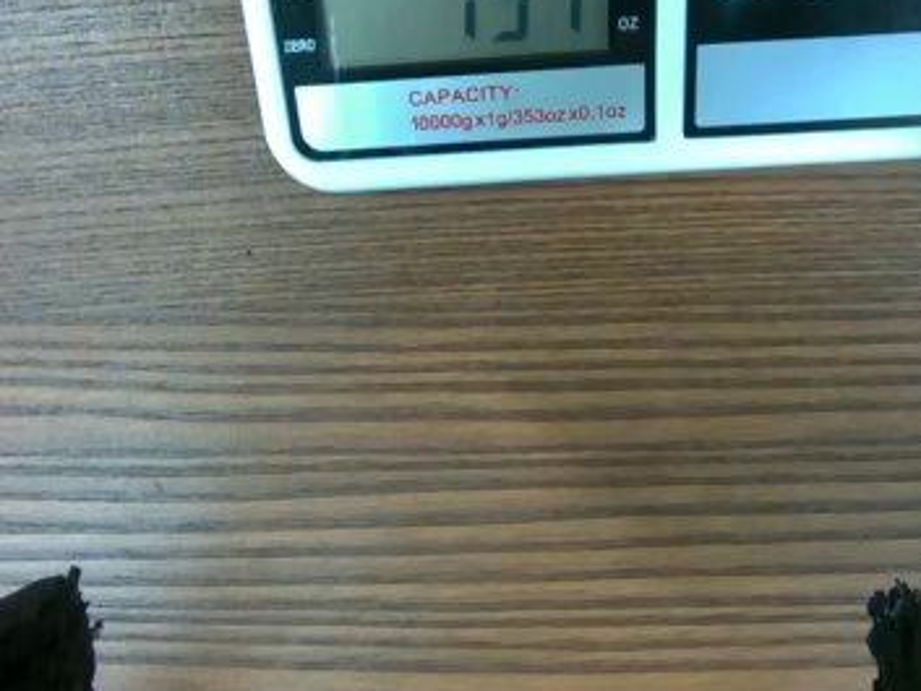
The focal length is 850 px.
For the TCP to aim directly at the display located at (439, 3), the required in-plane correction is 0.01m left and 0.06m up.
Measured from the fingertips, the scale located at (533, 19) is 0.11m away.
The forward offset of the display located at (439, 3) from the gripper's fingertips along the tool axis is 0.09m.
